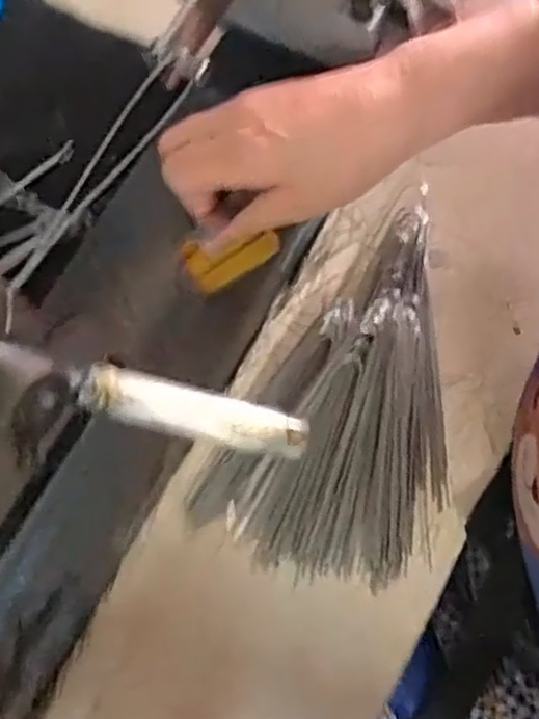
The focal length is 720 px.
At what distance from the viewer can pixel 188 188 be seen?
37.3 cm

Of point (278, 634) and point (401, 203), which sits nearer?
point (278, 634)

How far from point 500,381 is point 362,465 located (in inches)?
3.92

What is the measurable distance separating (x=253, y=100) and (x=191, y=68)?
4.5 centimetres

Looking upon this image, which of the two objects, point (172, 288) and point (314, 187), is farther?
point (172, 288)

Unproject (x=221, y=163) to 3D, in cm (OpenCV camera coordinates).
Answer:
(-2.2, -9.2, 36.0)

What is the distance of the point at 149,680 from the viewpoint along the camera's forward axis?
0.375 m

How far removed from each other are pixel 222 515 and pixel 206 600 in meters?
0.047

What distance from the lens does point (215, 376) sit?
0.423 metres

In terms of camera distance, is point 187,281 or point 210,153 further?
point 187,281

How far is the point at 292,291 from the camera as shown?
44.7cm

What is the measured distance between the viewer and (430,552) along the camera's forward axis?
388 millimetres

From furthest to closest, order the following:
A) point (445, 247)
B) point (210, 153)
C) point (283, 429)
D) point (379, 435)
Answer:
1. point (445, 247)
2. point (379, 435)
3. point (210, 153)
4. point (283, 429)

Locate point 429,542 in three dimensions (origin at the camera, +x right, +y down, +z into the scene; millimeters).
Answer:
(89, 102, 389)

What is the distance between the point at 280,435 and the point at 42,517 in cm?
14.1

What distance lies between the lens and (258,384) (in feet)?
1.420

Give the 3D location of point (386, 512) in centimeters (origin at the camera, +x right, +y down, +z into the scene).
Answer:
(6.6, 8.6, 39.4)

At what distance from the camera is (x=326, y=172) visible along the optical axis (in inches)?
14.41

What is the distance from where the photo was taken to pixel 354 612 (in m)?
0.381

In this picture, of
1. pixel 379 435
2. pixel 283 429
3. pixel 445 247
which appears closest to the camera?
pixel 283 429

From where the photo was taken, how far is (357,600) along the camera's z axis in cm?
38.3

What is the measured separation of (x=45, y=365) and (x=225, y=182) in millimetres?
143

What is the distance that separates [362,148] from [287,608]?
0.795 ft
